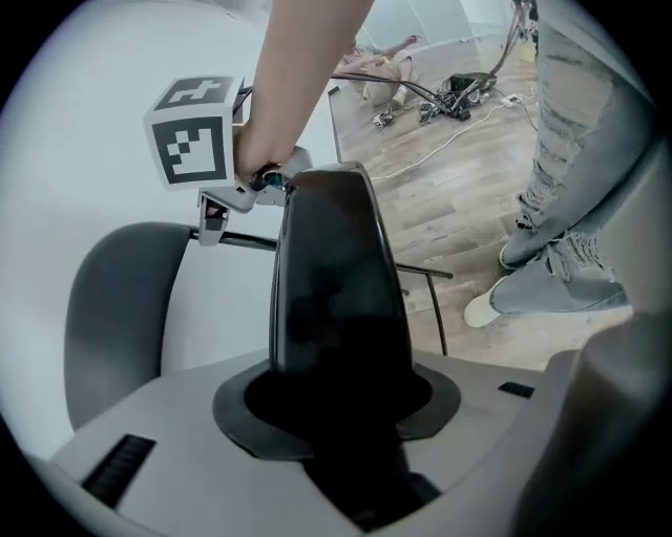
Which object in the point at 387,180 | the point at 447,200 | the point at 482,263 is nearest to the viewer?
the point at 482,263

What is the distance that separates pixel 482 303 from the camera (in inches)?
16.76

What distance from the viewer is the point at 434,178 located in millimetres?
700

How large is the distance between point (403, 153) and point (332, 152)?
65.5 centimetres

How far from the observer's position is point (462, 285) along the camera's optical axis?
1.681ft

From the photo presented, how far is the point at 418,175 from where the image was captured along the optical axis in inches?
30.00

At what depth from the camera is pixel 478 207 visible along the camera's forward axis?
1.765 feet

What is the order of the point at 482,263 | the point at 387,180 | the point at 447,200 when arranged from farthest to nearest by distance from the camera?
the point at 387,180, the point at 447,200, the point at 482,263

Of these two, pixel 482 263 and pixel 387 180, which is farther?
pixel 387 180

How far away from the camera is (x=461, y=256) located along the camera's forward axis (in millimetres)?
542

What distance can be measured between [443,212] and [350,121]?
1.720m

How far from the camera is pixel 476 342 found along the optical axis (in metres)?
0.424

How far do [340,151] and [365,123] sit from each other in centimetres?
44.1

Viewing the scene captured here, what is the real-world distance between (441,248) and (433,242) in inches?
1.76

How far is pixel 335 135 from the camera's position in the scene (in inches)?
56.71

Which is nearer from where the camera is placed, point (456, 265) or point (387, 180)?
point (456, 265)

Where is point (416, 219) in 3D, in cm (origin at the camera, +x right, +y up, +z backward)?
(38.9, 23.2, -70.5)

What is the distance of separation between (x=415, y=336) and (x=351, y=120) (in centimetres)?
221.1

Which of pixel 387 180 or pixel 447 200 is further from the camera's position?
pixel 387 180

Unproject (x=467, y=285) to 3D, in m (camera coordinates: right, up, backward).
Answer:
(0.501, -0.071, -0.500)

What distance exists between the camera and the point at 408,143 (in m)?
0.870

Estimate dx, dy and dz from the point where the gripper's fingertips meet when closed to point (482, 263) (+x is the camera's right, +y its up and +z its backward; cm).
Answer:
(55.8, 6.7, -37.5)

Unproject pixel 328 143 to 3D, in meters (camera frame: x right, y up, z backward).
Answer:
(-0.075, 1.143, -1.233)

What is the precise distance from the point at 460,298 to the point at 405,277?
23.7 centimetres

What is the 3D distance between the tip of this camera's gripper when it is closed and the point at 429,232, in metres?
0.714
